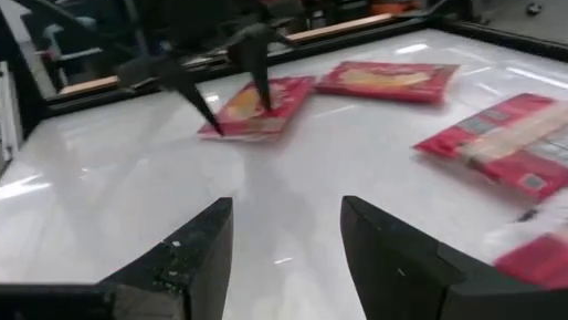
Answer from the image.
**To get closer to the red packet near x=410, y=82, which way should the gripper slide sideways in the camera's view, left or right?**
right

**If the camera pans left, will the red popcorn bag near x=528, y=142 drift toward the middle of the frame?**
no

